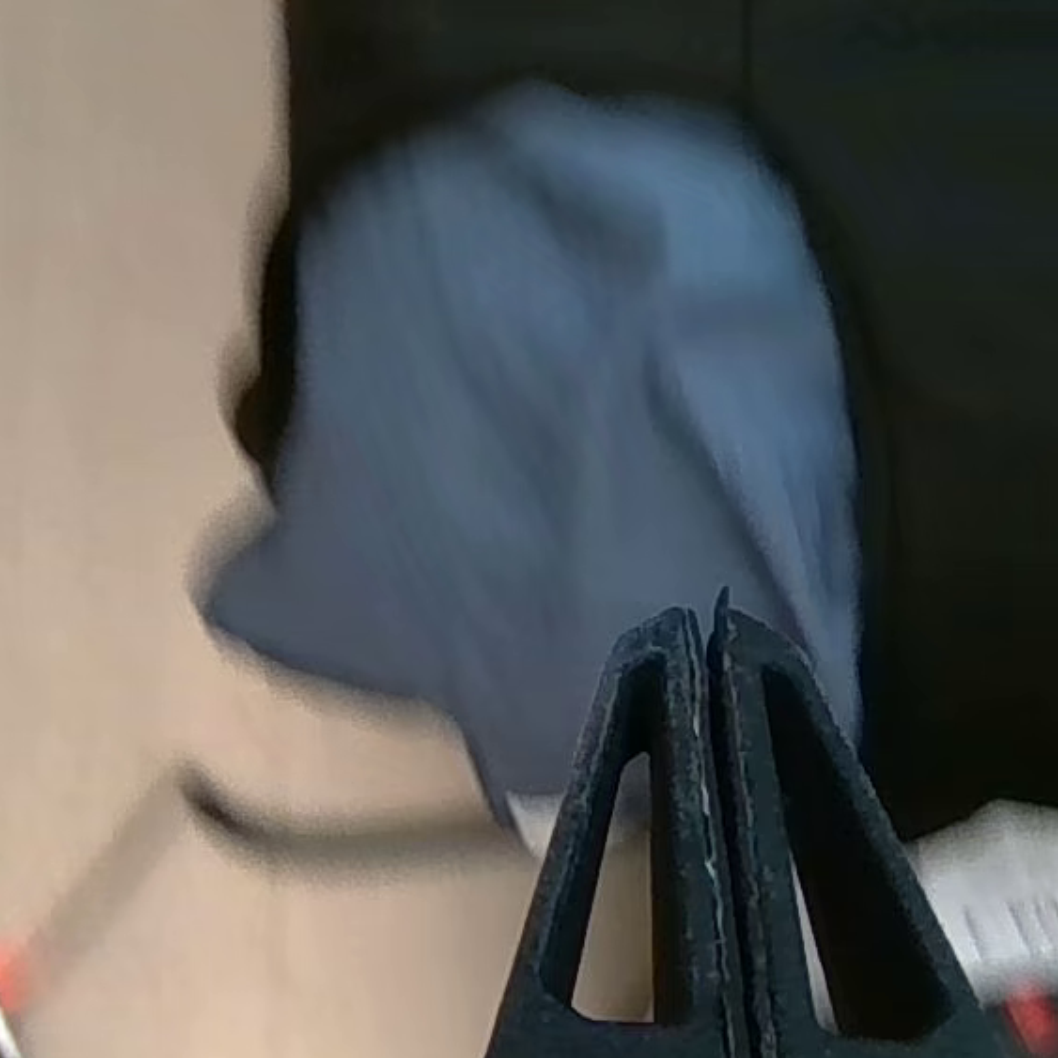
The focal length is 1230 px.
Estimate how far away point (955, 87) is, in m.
0.35
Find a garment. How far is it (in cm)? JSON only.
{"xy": [570, 466], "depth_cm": 36.7}
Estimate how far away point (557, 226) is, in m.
0.35
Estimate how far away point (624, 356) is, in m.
0.35
